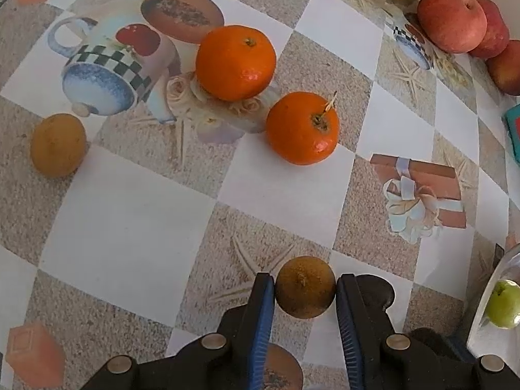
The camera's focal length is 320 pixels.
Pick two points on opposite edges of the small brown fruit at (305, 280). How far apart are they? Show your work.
Real span ≈ 2.6 cm
Edge pixels: (305, 255), (305, 319)
Span in pixels = 319 - 255 = 64 px
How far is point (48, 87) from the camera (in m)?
0.111
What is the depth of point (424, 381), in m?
0.061
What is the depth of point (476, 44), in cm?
25.5
